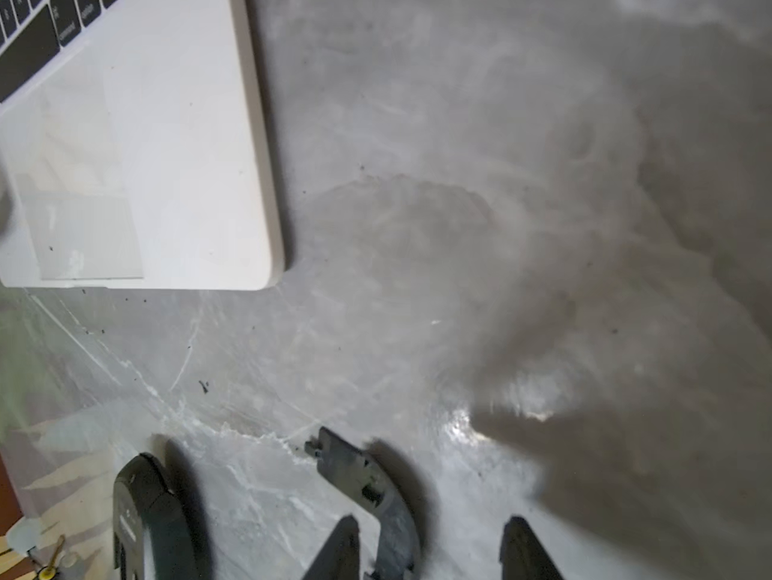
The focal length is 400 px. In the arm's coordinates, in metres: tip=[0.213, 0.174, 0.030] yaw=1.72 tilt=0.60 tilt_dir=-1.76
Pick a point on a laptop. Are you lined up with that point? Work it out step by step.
Laptop: pixel (91, 51)
Spot straight below the gripper: (474, 483)
Error right in the image ~ -0.164 m
Error up in the image ~ 0.121 m
Image right, in the arm's axes = (cos(yaw), sin(yaw)) = (cos(1.72), sin(1.72)) = (-0.149, 0.989)
Image up, in the arm's axes = (-sin(yaw), cos(yaw)) = (-0.989, -0.149)
Move = error right * image right + error up * image up = -0.164 * (-0.149, 0.989) + 0.121 * (-0.989, -0.149) = (-0.095, -0.180) m
Target = tip + move = (0.213, 0.174) + (-0.095, -0.180) = (0.118, -0.006) m
Length of the move = sqrt((-0.095)**2 + (-0.180)**2) = 0.204 m
Lined up (within 0.02 m)? 0.204 >= 0.02, so no
